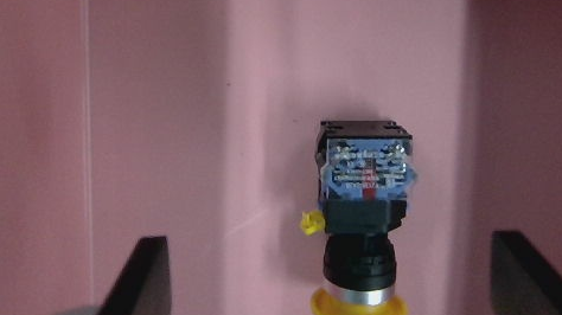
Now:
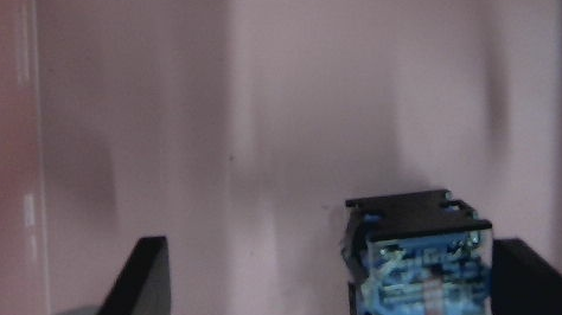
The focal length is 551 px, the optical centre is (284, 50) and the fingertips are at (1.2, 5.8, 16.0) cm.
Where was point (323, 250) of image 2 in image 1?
[302, 159]
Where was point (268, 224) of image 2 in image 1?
[256, 136]
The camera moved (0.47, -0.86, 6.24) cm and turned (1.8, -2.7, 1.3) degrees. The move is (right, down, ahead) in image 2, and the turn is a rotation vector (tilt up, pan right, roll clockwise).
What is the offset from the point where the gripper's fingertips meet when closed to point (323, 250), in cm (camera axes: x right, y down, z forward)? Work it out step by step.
Same point in image 1: (302, 159)
Lens distortion: small
With the camera's turn undone = (302, 159) rotated by (-1.8, 2.7, -1.3) degrees = (331, 177)
Parallax in y = 177 − 250 = -73 px
Pixels from centre = 177 − 50 = 127 px
Depth = (focal length × move down − pixels from centre × move ahead) ÷ parallax = (551 × (-0.86) − 127 × 6.24) ÷ (-73) = (-473.86 − 792.48) ÷ (-73) = -1266.34 ÷ (-73) = 17.3 cm
Right of the camera = (x − centre x) × depth ÷ focal length = (323 − 284) × 17.3 ÷ 551 = 1.2 cm
Down from the camera = (y − centre y) × depth ÷ focal length = (250 − 50) × 17.3 ÷ 551 = 6.3 cm
Offset = (right, down, depth) − fingertips = (1.2, 6.3, 17.3) − (1.2, 5.8, 16.0) = (0.0, 0.5, 1.3) cm
Between the fingers? maybe
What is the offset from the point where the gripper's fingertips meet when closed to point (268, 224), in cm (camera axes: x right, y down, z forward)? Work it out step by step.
Same point in image 1: (256, 136)
Lens distortion: small
With the camera's turn undone = (256, 136) rotated by (-1.8, 2.7, -1.3) degrees = (284, 154)
Parallax in y = 154 − 224 = -70 px
Pixels from centre = 154 − 50 = 104 px
Depth = (focal length × move down − pixels from centre × move ahead) ÷ parallax = (551 × (-0.86) − 104 × 6.24) ÷ (-70) = (-473.86 − 648.96) ÷ (-70) = -1122.82 ÷ (-70) = 16.0 cm
Right of the camera = (x − centre x) × depth ÷ focal length = (268 − 284) × 16.0 ÷ 551 = -0.5 cm
Down from the camera = (y − centre y) × depth ÷ focal length = (224 − 50) × 16.0 ÷ 551 = 5.1 cm
Offset = (right, down, depth) − fingertips = (-0.5, 5.1, 16.0) − (1.2, 5.8, 16.0) = (-1.7, -0.7, 0.0) cm
Between the fingers? yes
